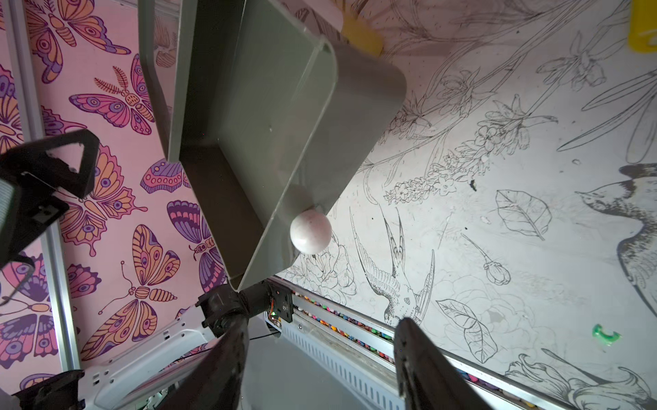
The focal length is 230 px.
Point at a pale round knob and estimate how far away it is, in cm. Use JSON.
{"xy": [311, 225], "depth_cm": 14.6}
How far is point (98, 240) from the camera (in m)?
0.608
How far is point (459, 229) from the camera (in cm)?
24.5
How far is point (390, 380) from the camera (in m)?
0.332
